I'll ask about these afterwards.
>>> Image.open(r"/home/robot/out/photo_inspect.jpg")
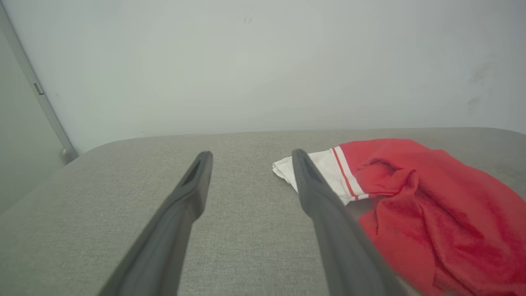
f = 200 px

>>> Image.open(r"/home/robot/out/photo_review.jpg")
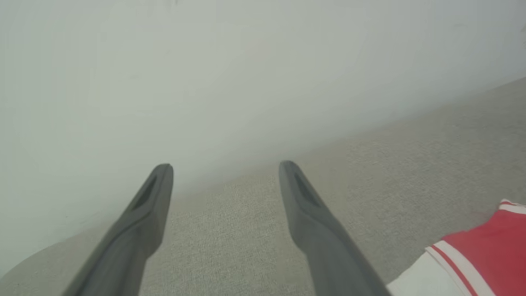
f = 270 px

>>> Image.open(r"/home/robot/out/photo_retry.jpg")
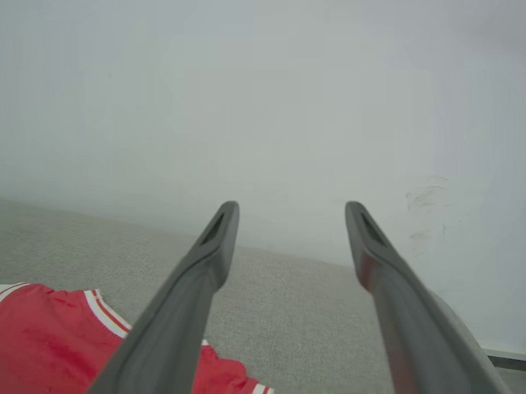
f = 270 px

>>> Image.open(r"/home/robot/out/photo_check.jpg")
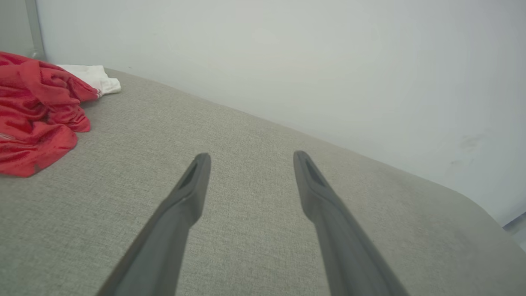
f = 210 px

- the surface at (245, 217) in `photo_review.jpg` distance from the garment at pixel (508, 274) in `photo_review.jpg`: 244 mm.
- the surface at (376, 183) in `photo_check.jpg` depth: 409 mm.
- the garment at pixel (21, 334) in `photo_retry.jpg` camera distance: 270 mm.
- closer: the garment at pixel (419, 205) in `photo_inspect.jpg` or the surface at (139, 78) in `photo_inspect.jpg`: The garment at pixel (419, 205) in `photo_inspect.jpg`.
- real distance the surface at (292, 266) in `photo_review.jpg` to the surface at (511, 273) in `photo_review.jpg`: 171 mm.
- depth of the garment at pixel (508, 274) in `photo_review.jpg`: 209 mm.
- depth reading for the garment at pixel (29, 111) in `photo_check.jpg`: 217 mm.
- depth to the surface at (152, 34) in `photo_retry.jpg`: 571 mm.
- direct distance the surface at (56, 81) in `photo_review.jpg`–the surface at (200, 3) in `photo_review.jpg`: 282 mm.
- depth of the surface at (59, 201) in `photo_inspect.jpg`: 292 mm.
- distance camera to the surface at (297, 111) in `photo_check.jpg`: 660 mm.
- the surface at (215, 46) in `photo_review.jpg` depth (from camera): 468 mm.
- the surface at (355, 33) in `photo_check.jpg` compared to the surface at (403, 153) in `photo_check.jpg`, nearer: The surface at (355, 33) in `photo_check.jpg`.
